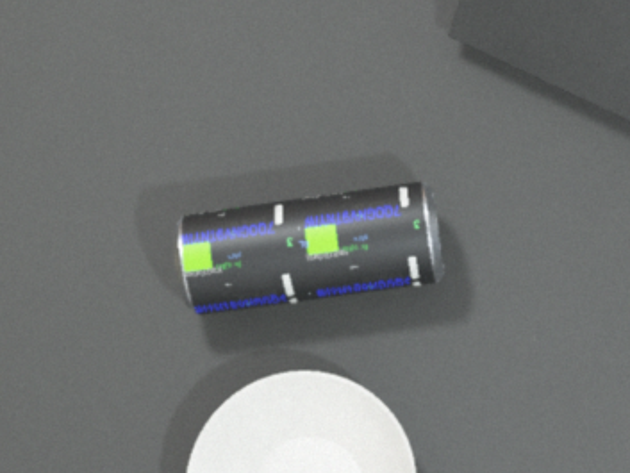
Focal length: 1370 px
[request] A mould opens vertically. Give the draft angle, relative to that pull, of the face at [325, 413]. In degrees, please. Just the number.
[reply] 44
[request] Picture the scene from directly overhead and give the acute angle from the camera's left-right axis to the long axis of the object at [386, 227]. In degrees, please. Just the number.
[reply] 6
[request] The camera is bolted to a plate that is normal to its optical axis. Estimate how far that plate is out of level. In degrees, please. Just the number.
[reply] 20
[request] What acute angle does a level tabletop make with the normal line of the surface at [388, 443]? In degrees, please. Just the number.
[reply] 42
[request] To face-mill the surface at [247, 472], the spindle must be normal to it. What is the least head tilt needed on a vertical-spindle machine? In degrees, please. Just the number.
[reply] 45
